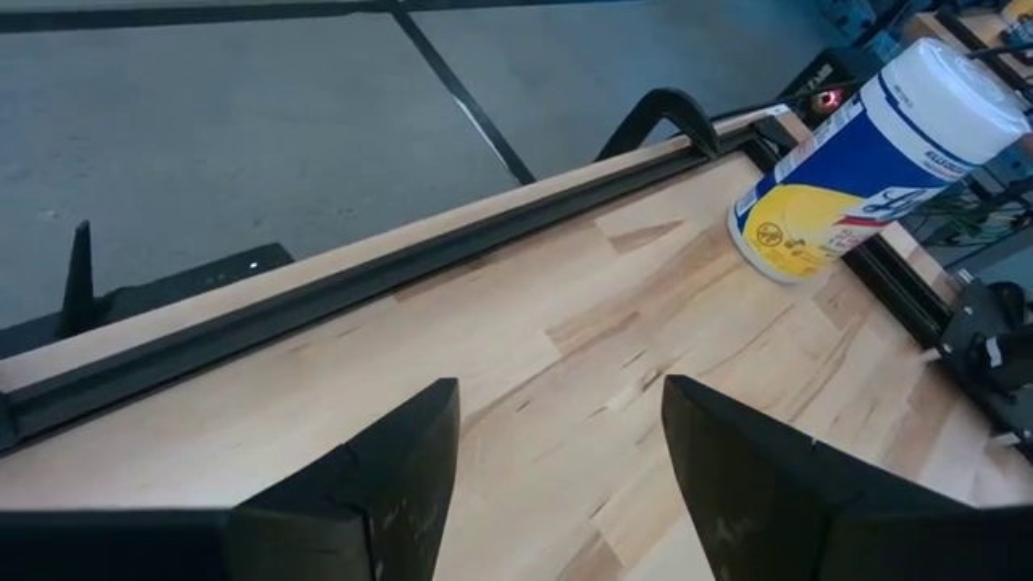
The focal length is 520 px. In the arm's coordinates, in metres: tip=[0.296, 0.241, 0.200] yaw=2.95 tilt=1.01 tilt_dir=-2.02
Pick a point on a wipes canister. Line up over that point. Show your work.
Wipes canister: at (930, 118)
Where the gripper would land: (386, 549)
Gap right in the image ~ 0.321 m
Gap up in the image ~ 0.280 m
Image right, in the arm's axes = (cos(yaw), sin(yaw)) = (cos(2.95), sin(2.95)) = (-0.982, 0.190)
Image up, in the arm's axes = (-sin(yaw), cos(yaw)) = (-0.190, -0.982)
Move = gap right * image right + gap up * image up = 0.321 * (-0.982, 0.190) + 0.280 * (-0.190, -0.982) = (-0.368, -0.214) m
Goal = tip + move = (0.296, 0.241) + (-0.368, -0.214) = (-0.072, 0.027) m
Length of the move = sqrt((-0.368)**2 + (-0.214)**2) = 0.426 m
Already lined up (within 0.02 m)? 0.426 >= 0.02, so no
